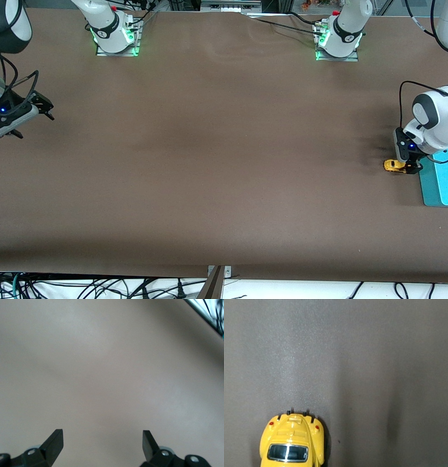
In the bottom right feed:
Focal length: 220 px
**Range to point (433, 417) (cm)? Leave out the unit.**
15.4

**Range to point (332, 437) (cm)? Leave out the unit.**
15.8

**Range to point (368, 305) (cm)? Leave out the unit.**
15.0

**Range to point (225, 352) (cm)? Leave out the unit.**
15.6

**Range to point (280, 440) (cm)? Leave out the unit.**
13.3

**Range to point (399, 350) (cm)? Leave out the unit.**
15.2

